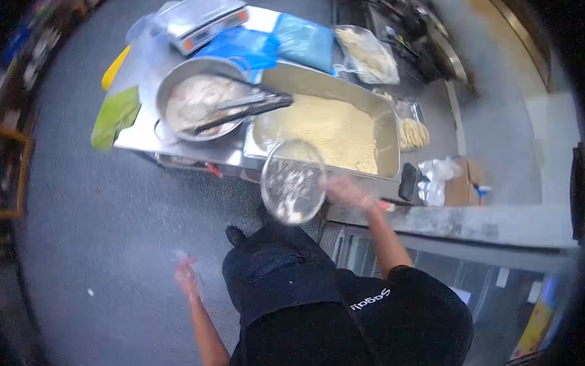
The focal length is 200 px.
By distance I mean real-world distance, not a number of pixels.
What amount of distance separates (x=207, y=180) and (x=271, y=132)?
0.793 metres

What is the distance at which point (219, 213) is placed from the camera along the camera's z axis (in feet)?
4.080

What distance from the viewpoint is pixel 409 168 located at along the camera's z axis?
0.813 metres

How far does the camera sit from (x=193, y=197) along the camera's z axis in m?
1.212

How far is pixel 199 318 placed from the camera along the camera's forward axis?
38.7 cm

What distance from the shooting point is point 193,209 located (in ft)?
3.915

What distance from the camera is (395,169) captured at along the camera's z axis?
71.8 cm

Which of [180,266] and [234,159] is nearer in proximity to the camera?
[180,266]

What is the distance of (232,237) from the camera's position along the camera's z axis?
125.5 cm

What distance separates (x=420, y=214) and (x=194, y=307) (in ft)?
2.784

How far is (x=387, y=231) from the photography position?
15.80 inches

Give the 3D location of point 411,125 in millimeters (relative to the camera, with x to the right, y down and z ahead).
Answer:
(538, -262, 772)

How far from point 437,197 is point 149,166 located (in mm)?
1672

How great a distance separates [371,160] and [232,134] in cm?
51.6

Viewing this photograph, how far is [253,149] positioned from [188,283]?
40.2 centimetres

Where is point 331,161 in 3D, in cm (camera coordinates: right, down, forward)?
(13.1, -7.2, 66.6)

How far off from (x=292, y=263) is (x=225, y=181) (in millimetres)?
968

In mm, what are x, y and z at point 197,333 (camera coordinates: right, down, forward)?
(-229, 371, 353)

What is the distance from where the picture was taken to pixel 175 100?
0.456 metres
